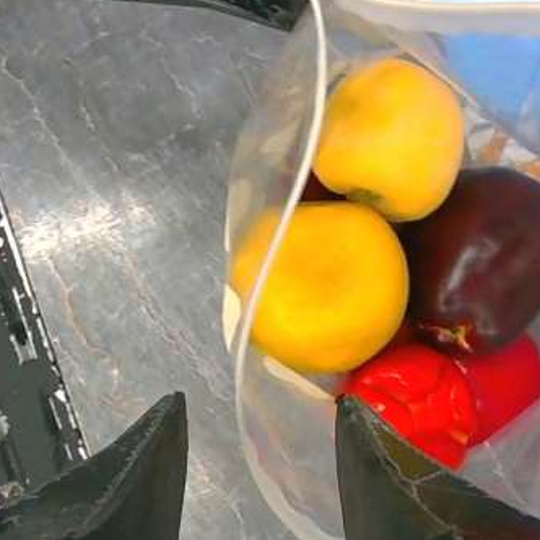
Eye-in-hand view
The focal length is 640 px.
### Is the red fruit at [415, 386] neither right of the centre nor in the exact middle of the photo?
no

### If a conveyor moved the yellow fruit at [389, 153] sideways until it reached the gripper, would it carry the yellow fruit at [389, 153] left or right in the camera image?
left

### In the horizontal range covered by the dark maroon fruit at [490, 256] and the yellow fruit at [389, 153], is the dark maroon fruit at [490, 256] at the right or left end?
right

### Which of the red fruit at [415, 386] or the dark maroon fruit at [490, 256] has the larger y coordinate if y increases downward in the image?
the red fruit

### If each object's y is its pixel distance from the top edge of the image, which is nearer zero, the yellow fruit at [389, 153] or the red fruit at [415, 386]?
the yellow fruit

